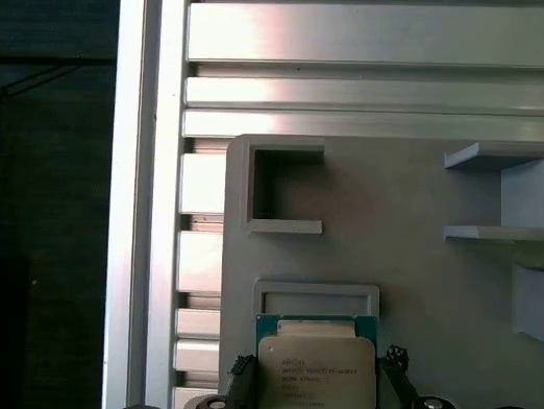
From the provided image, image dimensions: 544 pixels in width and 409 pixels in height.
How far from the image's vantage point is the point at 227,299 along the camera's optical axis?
0.205 metres

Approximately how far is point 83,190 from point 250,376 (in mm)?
1074

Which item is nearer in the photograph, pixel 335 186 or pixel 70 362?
pixel 335 186

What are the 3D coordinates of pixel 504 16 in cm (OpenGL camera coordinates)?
(11.9, 9.6, -20.4)

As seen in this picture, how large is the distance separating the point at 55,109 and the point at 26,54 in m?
0.178

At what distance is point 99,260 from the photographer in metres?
1.084

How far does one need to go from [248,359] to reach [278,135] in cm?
10.5

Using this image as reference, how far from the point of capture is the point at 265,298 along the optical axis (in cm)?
19.2

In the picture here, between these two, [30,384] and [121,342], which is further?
[30,384]

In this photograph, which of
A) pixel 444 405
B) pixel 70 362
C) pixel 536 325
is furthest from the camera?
pixel 70 362

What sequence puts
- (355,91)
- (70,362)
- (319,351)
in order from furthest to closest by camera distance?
(70,362), (355,91), (319,351)

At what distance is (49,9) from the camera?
3.738 ft

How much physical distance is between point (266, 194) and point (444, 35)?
0.122m

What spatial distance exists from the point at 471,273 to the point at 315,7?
155 millimetres

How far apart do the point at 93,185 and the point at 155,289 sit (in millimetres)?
975

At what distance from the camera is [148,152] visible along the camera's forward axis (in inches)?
8.70

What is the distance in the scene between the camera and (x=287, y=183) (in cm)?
20.6

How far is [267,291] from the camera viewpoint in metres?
0.191

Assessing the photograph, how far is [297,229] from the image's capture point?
0.542ft

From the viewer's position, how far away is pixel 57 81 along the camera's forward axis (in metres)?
1.121

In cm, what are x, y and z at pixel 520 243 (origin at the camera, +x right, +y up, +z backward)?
(12.0, -1.9, -19.3)

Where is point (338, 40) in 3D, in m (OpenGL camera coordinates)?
(0.034, 0.085, -0.211)
